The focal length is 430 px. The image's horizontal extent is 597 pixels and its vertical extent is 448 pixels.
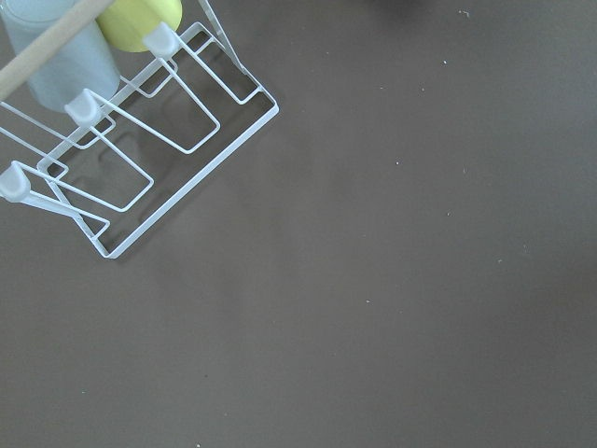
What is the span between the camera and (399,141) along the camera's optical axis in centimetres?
41.3

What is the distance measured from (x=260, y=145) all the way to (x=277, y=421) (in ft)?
0.85

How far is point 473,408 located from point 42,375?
40.3 centimetres

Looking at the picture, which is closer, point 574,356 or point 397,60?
point 574,356

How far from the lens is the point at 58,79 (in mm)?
337

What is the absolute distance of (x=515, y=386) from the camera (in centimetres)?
36.5

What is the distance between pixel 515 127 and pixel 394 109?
112 millimetres

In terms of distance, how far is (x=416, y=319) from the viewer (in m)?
0.39

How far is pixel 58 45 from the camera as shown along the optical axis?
0.28 metres

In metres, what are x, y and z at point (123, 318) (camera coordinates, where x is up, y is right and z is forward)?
(-0.090, -0.170, 0.422)

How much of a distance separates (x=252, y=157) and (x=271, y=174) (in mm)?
27

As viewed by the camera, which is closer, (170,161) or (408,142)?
(408,142)

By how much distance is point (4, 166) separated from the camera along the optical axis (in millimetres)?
469

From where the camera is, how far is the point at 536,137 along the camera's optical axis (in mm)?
397

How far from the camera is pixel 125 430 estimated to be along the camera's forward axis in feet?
1.32

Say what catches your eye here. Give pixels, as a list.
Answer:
- white wire rack (140, 140)

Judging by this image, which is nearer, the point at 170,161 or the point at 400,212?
the point at 400,212

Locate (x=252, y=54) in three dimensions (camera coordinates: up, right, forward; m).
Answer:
(0.178, -0.048, 0.449)
